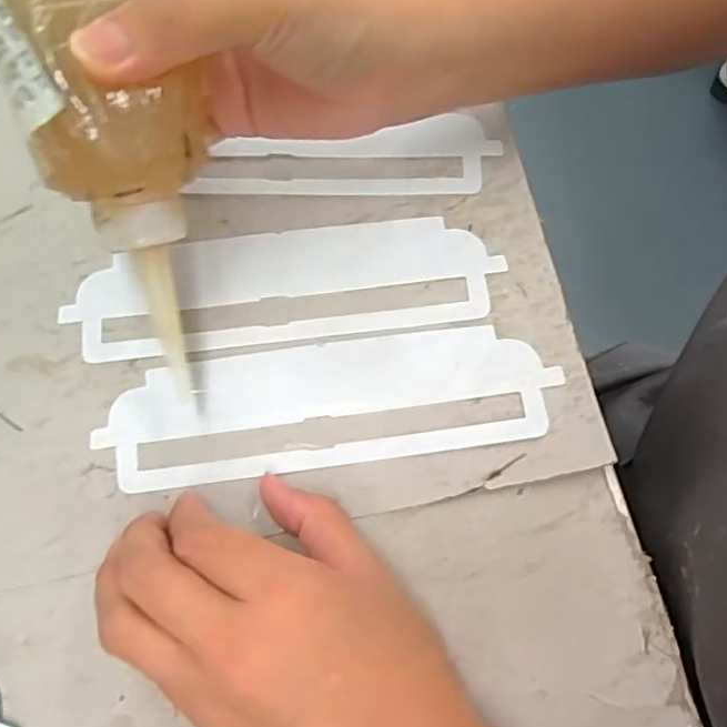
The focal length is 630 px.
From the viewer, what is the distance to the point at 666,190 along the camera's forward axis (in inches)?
46.49

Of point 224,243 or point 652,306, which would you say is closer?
point 224,243

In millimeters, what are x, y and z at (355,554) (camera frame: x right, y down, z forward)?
(-3, 70, 232)

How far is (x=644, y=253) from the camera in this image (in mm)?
1248

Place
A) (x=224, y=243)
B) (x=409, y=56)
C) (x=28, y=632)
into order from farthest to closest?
(x=224, y=243)
(x=28, y=632)
(x=409, y=56)

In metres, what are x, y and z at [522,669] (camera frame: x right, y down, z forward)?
(0.060, 0.116, 0.240)

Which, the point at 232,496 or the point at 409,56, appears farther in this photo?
the point at 232,496

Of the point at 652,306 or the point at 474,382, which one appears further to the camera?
the point at 652,306

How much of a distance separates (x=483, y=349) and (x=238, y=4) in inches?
6.26

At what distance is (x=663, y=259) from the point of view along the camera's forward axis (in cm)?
124.6

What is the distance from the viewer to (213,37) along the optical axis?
7.43 inches

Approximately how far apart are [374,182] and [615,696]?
23.4cm

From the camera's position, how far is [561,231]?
1244mm

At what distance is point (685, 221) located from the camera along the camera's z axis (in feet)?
3.950

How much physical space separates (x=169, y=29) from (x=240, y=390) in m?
0.138

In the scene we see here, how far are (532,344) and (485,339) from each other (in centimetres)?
2.0

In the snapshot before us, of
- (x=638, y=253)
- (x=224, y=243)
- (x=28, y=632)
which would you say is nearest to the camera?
(x=28, y=632)

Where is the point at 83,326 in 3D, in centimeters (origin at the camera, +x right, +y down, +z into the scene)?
(-12.3, -1.6, 27.5)

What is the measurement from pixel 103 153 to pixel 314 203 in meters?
0.111

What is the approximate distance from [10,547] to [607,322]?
1.233m

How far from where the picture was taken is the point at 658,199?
3.909 feet

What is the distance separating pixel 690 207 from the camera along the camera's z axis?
46.72 inches

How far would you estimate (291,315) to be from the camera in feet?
0.908
